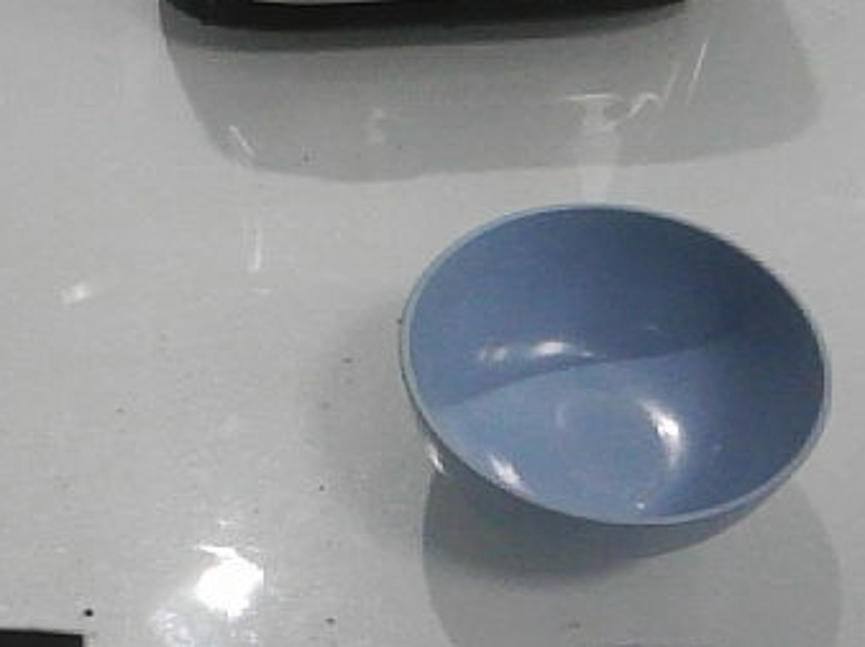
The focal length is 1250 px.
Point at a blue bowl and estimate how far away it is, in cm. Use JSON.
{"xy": [610, 366], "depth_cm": 45.8}
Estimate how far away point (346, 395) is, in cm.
45.9
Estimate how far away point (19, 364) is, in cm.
46.8
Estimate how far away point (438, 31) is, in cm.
59.3
